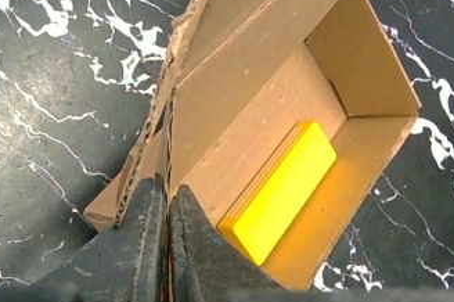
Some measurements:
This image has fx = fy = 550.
* **lateral move to align with the yellow block (mm; positive means left):** -45
* **end effector to the yellow block axial (mm):** 65
